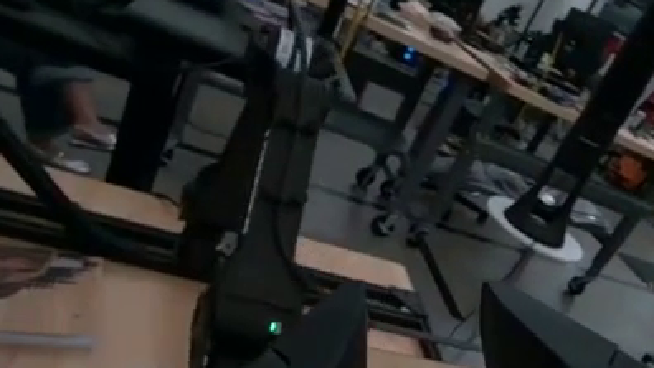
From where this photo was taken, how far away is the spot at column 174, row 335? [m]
0.665
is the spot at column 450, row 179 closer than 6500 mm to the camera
Yes.
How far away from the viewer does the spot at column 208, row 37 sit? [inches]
41.5
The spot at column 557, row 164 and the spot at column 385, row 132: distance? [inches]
55.0
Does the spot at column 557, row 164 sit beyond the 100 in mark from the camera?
No.
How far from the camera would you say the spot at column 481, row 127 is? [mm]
2704
